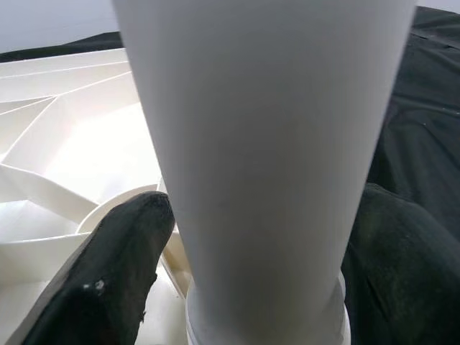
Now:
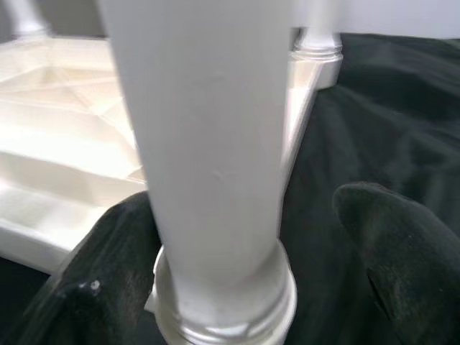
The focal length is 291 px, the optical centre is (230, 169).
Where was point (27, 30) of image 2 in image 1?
out of view
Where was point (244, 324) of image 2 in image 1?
out of view
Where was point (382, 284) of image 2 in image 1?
on the gripper
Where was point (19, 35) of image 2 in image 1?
out of view
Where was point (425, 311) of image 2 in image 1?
on the gripper
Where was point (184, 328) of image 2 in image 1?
out of view
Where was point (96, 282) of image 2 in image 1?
on the gripper
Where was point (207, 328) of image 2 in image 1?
out of view
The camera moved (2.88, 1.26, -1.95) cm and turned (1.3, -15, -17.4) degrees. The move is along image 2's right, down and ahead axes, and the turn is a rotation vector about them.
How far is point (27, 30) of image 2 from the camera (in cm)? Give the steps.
Same point in image 1: out of view, so can't triangulate
Depth: about 45.1 cm
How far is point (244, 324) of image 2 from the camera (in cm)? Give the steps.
Same point in image 1: out of view, so can't triangulate
Depth: about 7.6 cm
